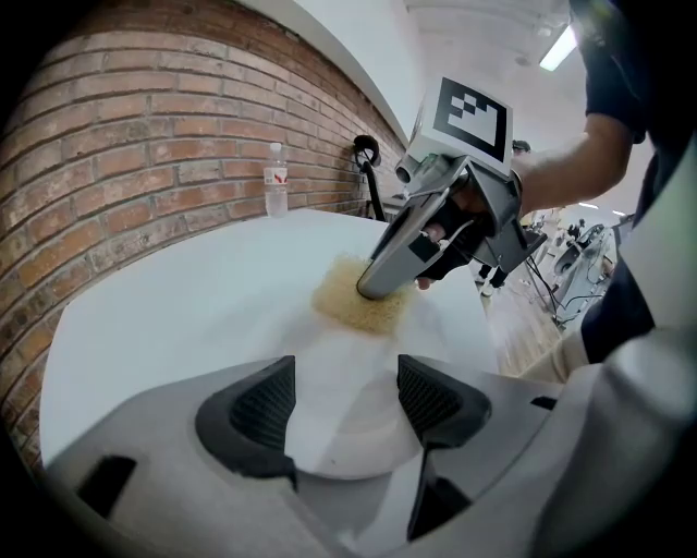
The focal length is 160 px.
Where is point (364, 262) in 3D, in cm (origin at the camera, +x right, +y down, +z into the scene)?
(1.5, -1.5, 15.7)

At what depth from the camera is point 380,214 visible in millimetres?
905

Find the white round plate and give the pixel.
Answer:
[346,446]

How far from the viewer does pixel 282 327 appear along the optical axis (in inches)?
5.55

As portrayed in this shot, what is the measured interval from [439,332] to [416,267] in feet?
0.248

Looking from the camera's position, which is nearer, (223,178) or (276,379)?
(276,379)

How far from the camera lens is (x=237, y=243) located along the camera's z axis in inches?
11.74

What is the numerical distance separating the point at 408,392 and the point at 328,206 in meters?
0.884

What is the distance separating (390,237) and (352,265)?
5.2 centimetres

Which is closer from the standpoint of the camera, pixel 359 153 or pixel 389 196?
pixel 359 153

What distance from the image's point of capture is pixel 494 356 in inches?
4.59

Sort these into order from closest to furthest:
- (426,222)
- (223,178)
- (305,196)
(426,222) → (223,178) → (305,196)

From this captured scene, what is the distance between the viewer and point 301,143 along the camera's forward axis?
52.0 centimetres

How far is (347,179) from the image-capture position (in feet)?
2.965

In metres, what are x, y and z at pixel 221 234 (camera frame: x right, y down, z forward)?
(-0.314, -0.107, 0.342)

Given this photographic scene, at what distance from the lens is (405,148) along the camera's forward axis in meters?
1.895

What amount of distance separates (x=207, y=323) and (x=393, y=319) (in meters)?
0.183

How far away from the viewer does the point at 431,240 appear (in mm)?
108
